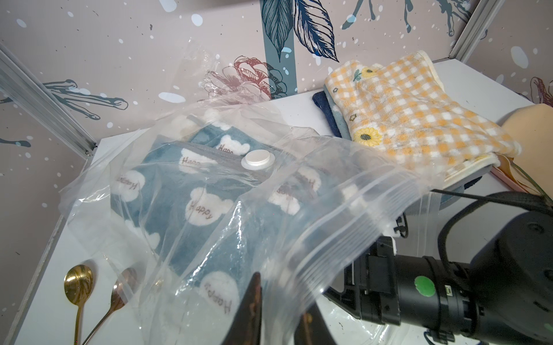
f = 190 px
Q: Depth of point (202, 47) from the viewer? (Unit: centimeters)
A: about 48.6 cm
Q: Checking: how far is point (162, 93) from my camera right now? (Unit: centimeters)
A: about 53.1 cm
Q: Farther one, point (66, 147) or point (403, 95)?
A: point (66, 147)
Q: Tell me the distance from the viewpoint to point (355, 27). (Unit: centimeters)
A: about 55.6 cm
